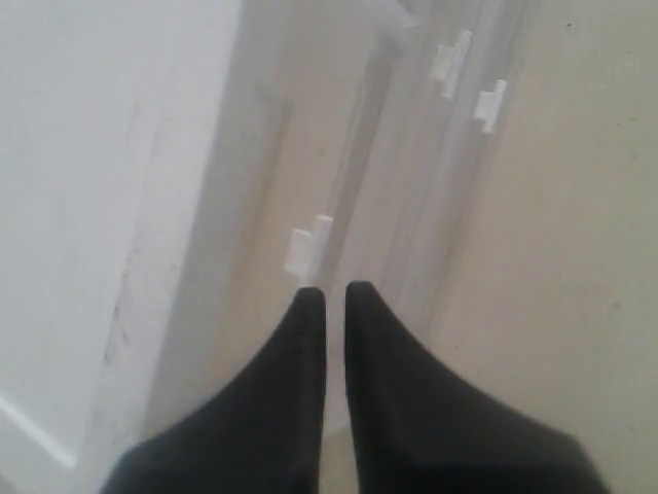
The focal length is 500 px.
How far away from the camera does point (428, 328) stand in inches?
13.14

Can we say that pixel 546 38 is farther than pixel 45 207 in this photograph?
Yes

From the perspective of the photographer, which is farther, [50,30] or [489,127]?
[489,127]

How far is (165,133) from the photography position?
0.136 metres

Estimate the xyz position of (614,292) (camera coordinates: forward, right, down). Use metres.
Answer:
(0.283, 0.159, 0.038)

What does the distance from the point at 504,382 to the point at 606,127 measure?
161mm

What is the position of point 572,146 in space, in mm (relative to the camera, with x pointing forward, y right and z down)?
(300, 144, -46)

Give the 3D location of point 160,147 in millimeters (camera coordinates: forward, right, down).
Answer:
(136, -45, -20)

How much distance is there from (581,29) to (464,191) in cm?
11.6

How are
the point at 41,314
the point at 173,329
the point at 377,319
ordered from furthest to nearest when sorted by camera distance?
the point at 41,314 → the point at 173,329 → the point at 377,319

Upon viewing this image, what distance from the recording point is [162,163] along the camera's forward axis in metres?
0.135

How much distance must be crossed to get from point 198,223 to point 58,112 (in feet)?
0.250

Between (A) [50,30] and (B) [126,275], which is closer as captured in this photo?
(B) [126,275]

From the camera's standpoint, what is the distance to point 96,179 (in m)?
0.150

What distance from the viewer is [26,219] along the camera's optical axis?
0.169 metres

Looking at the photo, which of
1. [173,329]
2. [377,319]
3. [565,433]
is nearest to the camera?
[377,319]

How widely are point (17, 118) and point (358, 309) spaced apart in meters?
0.146

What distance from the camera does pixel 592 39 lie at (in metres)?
0.299

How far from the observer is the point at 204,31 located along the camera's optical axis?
132 millimetres

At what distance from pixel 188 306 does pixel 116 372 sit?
0.027 m

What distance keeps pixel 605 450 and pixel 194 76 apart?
0.939 feet

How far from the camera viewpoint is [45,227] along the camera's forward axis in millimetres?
162

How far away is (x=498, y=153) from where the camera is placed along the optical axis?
1.059 ft
